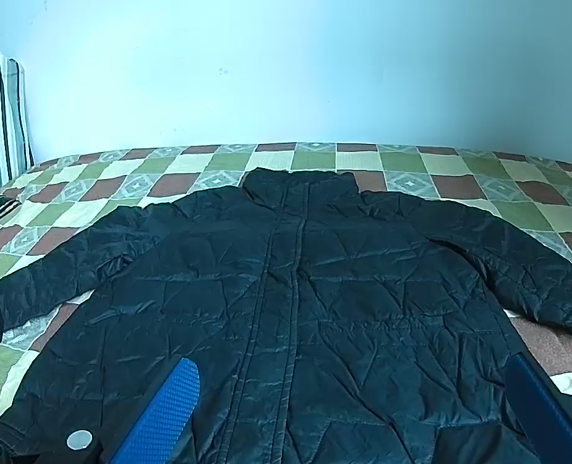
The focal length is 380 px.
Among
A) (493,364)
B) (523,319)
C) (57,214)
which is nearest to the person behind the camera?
(493,364)

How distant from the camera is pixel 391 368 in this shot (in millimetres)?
336

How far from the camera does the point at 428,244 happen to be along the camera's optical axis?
0.491 metres

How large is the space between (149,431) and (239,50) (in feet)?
3.181

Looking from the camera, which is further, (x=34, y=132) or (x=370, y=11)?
(x=34, y=132)

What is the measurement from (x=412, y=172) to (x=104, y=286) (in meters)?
0.631

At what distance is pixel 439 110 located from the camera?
2.863ft

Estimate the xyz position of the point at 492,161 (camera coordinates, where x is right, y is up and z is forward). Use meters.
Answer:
(0.494, 0.180, 0.814)

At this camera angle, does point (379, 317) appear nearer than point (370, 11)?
Yes

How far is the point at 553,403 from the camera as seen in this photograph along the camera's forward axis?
0.228ft

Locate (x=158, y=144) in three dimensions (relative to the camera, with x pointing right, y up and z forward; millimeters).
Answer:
(-378, 254, 1052)

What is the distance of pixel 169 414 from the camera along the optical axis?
3.61 inches

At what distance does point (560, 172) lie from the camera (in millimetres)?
775

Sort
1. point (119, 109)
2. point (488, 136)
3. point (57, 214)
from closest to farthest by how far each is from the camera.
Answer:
point (57, 214) → point (488, 136) → point (119, 109)

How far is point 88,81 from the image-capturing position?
3.256 ft

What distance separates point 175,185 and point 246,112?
30.4cm

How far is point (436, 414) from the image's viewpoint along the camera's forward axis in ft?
0.930

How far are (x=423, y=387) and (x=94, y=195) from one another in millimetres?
790

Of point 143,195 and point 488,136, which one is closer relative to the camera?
point 143,195

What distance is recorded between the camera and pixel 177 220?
608mm

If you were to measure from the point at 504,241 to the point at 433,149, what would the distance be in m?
0.453

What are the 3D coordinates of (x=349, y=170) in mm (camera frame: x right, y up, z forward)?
(132, 130, 786)

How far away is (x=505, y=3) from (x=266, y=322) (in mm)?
921
